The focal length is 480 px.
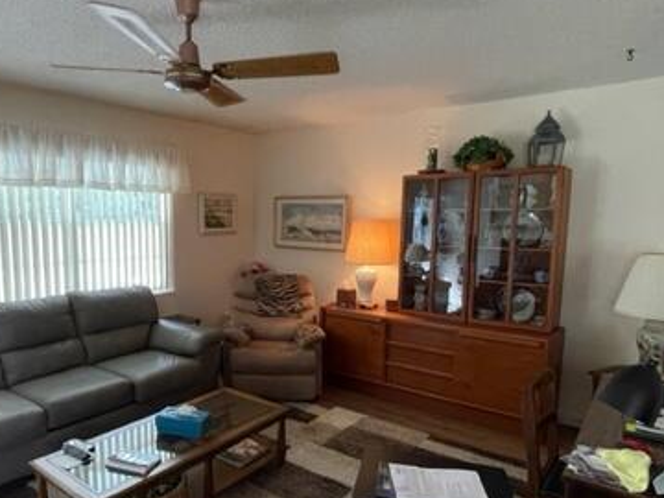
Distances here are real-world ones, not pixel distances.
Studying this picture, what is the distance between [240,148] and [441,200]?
215cm

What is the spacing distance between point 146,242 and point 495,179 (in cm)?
281

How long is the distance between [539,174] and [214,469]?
275 centimetres

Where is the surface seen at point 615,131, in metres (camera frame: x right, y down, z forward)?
(1.78, -0.73, 3.47)

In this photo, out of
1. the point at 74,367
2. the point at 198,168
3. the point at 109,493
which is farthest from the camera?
the point at 198,168

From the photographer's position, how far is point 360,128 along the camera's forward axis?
174 inches

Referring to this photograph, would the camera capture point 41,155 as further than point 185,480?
Yes

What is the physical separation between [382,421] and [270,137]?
2.96 metres

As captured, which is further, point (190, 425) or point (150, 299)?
point (150, 299)

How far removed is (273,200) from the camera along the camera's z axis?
491 centimetres

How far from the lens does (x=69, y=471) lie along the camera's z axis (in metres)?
1.89

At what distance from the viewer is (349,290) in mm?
4285

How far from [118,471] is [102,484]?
0.10 m

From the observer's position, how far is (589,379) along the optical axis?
143 inches

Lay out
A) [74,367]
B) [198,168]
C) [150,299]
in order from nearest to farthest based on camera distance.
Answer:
[74,367], [150,299], [198,168]

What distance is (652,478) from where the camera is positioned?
1.57 meters

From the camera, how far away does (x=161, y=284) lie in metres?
4.18

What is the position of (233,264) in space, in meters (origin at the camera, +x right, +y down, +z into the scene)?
(-1.05, 0.18, 4.86)

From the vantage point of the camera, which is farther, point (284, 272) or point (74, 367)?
point (284, 272)

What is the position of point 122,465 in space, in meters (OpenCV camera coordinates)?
(-0.93, 0.95, 1.94)

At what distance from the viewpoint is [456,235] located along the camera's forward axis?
12.5 ft

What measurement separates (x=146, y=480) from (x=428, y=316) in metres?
2.49

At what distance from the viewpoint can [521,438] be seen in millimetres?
3338
